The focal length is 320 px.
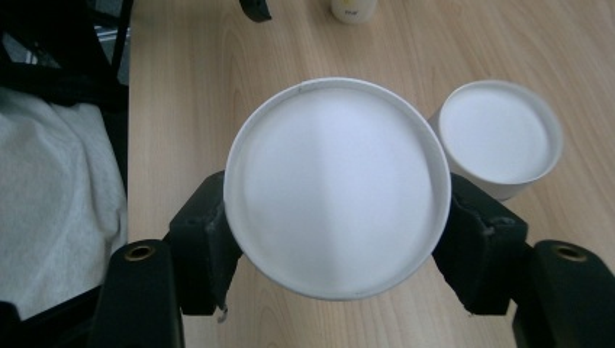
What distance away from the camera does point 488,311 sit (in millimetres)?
75

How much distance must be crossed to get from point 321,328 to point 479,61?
333 millimetres

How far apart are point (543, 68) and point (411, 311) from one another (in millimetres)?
306

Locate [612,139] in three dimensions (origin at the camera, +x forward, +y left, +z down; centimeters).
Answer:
(32.0, -31.2, -3.4)

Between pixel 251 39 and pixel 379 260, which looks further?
pixel 251 39

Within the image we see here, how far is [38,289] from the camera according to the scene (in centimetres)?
26.7

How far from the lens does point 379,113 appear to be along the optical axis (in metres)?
0.082

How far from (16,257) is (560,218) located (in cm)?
49.7

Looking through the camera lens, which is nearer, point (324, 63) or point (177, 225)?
point (177, 225)

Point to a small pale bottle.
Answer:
(353, 9)

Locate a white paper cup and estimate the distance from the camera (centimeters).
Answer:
(337,184), 7.9 centimeters

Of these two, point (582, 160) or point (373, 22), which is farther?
point (373, 22)

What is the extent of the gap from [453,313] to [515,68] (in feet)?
0.907

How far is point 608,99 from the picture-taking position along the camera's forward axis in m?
0.336

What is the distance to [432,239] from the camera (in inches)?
2.89

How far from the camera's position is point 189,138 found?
34.2 cm

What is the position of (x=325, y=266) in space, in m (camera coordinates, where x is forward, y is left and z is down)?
(0.075, -0.004, 0.022)

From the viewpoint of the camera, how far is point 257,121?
8.2cm

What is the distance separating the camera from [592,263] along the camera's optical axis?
0.205 feet
